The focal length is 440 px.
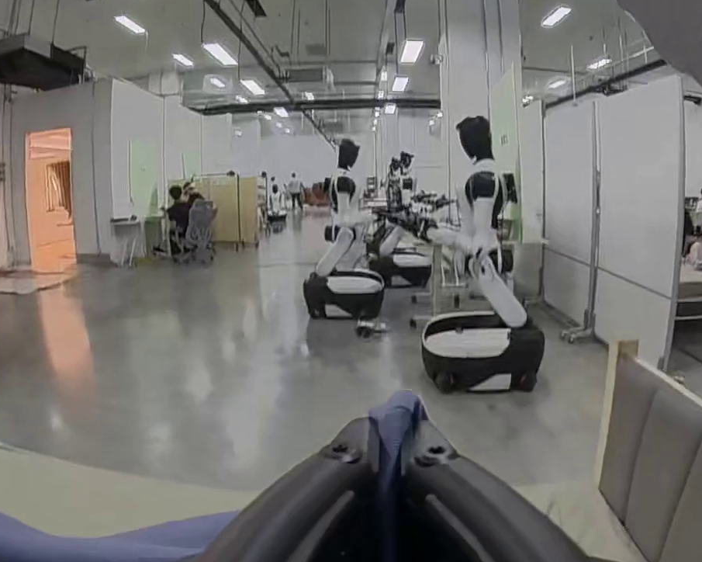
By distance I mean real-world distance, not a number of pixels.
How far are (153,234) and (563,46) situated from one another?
30.522 ft

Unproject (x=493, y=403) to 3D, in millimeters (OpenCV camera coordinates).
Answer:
(769, 681, 2283)

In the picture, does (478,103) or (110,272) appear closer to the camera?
(478,103)

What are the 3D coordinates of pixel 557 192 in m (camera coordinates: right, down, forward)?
(1.777, -0.748, 3.472)

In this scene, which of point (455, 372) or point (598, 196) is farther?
point (598, 196)

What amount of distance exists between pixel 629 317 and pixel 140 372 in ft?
10.71

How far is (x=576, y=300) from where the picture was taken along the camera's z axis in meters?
3.23

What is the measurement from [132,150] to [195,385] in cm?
572.6

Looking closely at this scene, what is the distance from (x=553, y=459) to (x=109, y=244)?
273.96 inches

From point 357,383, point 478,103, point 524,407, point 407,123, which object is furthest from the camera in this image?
point 407,123

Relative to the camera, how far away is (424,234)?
7.282ft

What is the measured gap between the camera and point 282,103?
759.6 cm

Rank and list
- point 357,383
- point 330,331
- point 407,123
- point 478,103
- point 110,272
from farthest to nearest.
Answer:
point 407,123 → point 110,272 → point 478,103 → point 330,331 → point 357,383

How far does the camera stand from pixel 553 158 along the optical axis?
3500mm

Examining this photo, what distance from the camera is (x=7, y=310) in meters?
4.01

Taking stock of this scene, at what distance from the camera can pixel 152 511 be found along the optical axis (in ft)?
2.94

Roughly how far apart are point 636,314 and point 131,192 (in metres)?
7.32

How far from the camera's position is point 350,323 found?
12.537 ft

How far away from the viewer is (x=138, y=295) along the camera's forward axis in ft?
15.89

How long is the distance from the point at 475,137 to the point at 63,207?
732.6 centimetres

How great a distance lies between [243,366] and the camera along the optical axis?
294.8 centimetres

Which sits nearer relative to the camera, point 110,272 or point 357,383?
point 357,383

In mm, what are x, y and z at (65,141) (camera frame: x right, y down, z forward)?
(-5047, -2291, 6466)
